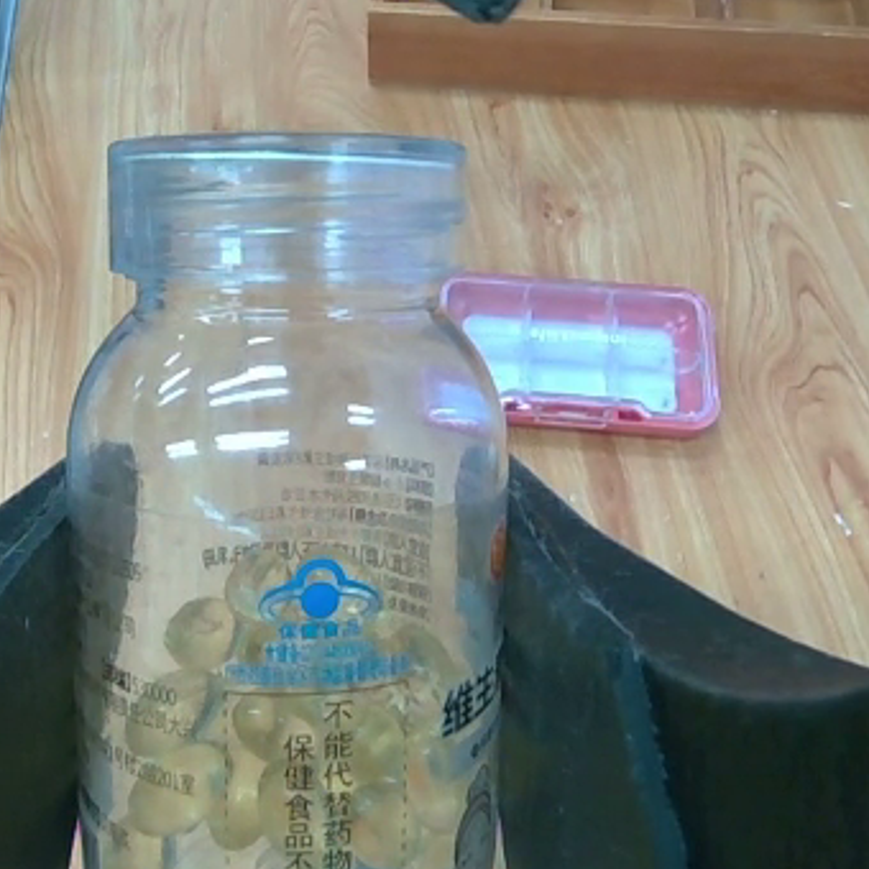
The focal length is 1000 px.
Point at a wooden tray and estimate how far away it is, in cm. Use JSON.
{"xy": [803, 26], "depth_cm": 46.5}
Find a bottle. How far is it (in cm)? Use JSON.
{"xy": [287, 433], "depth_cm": 9.1}
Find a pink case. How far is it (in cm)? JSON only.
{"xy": [589, 356], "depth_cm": 41.6}
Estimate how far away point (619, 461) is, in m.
0.40
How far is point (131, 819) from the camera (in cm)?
9.8
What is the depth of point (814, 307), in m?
0.44
